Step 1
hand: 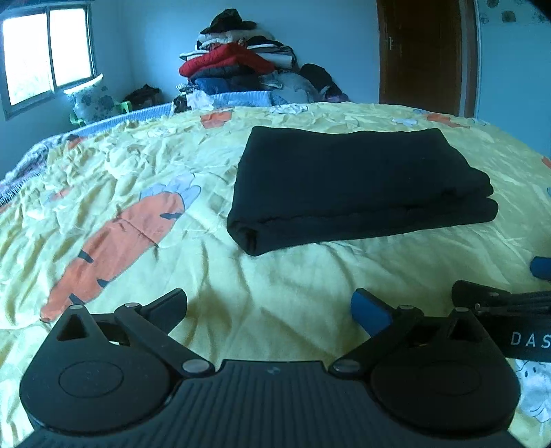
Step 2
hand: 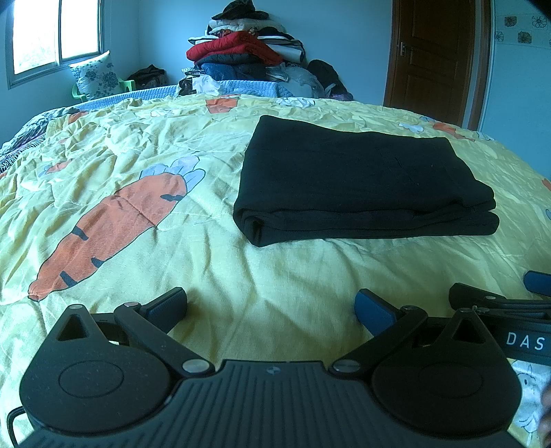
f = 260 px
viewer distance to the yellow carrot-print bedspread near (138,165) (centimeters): 27.9
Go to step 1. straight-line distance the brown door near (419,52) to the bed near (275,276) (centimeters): 268.6
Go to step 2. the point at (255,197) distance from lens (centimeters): 17.5
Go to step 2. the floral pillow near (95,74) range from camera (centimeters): 143.6
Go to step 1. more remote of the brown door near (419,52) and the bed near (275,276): brown door
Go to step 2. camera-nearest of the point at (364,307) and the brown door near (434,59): point at (364,307)
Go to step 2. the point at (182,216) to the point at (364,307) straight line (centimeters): 15.2
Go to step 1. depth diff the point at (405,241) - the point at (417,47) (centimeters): -150.0
